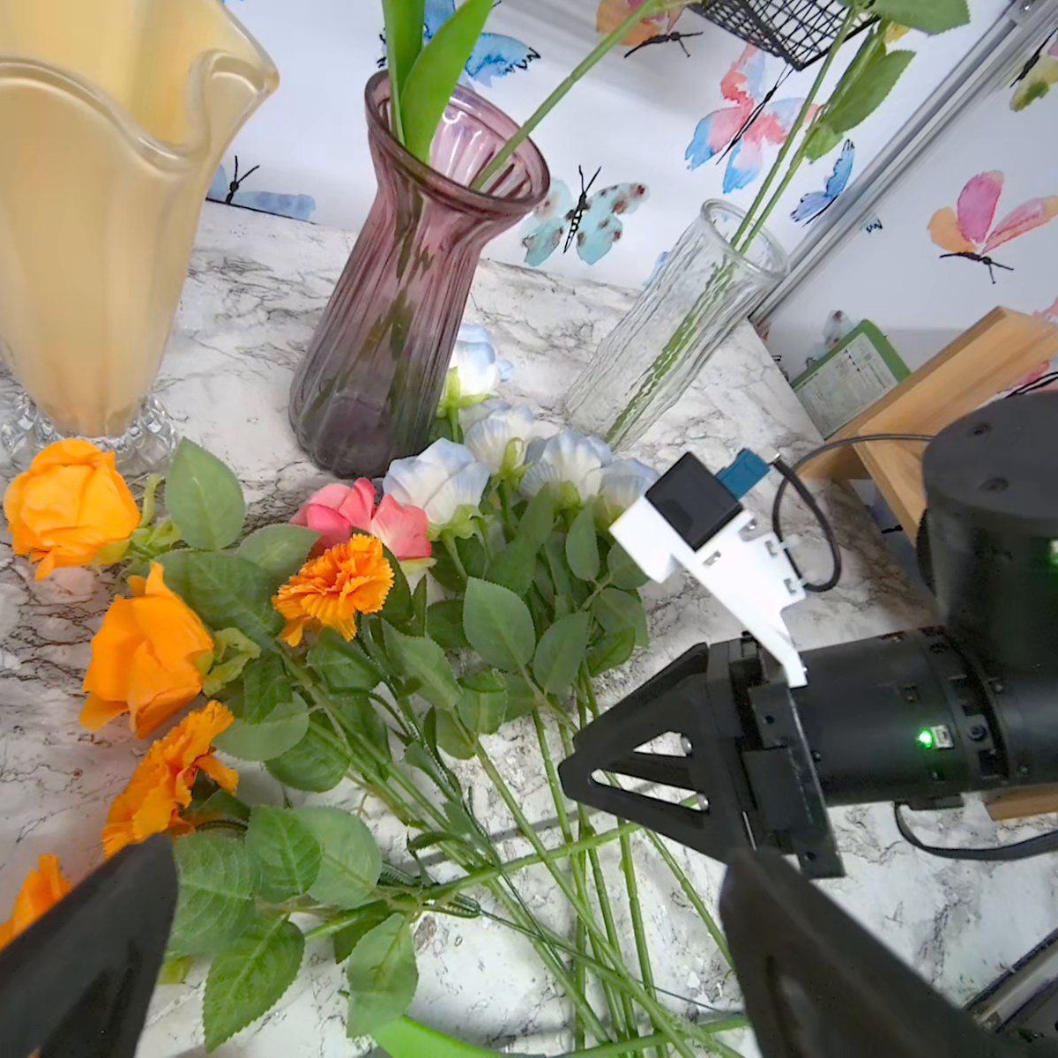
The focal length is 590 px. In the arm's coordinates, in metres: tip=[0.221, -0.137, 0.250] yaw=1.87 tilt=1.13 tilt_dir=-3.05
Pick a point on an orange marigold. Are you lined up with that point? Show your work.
Orange marigold: at (341, 585)
Where the gripper would land, going straight down: (261, 943)
Offset right in the picture: about 0.010 m
Offset up in the picture: about 0.141 m
Picture right, in the arm's axes = (cos(yaw), sin(yaw)) = (cos(1.87), sin(1.87)) = (-0.295, 0.956)
Picture up, in the arm's axes = (-sin(yaw), cos(yaw)) = (-0.956, -0.295)
Move = offset right * picture right + offset up * picture up = 0.010 * (-0.295, 0.956) + 0.141 * (-0.956, -0.295) = (-0.138, -0.032) m
Target = tip + move = (0.221, -0.137) + (-0.138, -0.032) = (0.083, -0.169) m
Length of the move = sqrt((-0.138)^2 + (-0.032)^2) = 0.142 m
Lined up (within 0.02 m)? 0.142 >= 0.02, so no
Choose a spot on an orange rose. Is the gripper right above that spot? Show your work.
Orange rose: at (70, 504)
Where the gripper would land, going straight down: (261, 943)
Offset right in the picture: about -0.124 m
Offset up in the picture: about 0.170 m
Picture right, in the arm's axes = (cos(yaw), sin(yaw)) = (cos(1.87), sin(1.87)) = (-0.295, 0.956)
Picture up, in the arm's axes = (-sin(yaw), cos(yaw)) = (-0.956, -0.295)
Move = offset right * picture right + offset up * picture up = -0.124 * (-0.295, 0.956) + 0.170 * (-0.956, -0.295) = (-0.126, -0.169) m
Target = tip + move = (0.221, -0.137) + (-0.126, -0.169) = (0.095, -0.306) m
Length of the move = sqrt((-0.126)^2 + (-0.169)^2) = 0.211 m
Lined up (within 0.02 m)? 0.211 >= 0.02, so no
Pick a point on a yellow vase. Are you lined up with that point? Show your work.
Yellow vase: at (59, 119)
Where the gripper would land, going straight down: (261, 943)
Offset right in the picture: about -0.119 m
Offset up in the picture: about 0.186 m
Picture right, in the arm's axes = (cos(yaw), sin(yaw)) = (cos(1.87), sin(1.87)) = (-0.295, 0.956)
Picture up, in the arm's axes = (-sin(yaw), cos(yaw)) = (-0.956, -0.295)
Move = offset right * picture right + offset up * picture up = -0.119 * (-0.295, 0.956) + 0.186 * (-0.956, -0.295) = (-0.143, -0.169) m
Target = tip + move = (0.221, -0.137) + (-0.143, -0.169) = (0.078, -0.306) m
Length of the move = sqrt((-0.143)^2 + (-0.169)^2) = 0.221 m
Lined up (within 0.02 m)? 0.221 >= 0.02, so no
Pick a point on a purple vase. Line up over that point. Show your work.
Purple vase: at (370, 376)
Where the gripper would land, going straight down: (261, 943)
Offset right in the picture: about 0.010 m
Offset up in the picture: about 0.273 m
Picture right, in the arm's axes = (cos(yaw), sin(yaw)) = (cos(1.87), sin(1.87)) = (-0.295, 0.956)
Picture up, in the arm's axes = (-sin(yaw), cos(yaw)) = (-0.956, -0.295)
Move = offset right * picture right + offset up * picture up = 0.010 * (-0.295, 0.956) + 0.273 * (-0.956, -0.295) = (-0.264, -0.071) m
Target = tip + move = (0.221, -0.137) + (-0.264, -0.071) = (-0.043, -0.208) m
Length of the move = sqrt((-0.264)^2 + (-0.071)^2) = 0.273 m
Lined up already (within 0.02 m)? 0.273 >= 0.02, so no
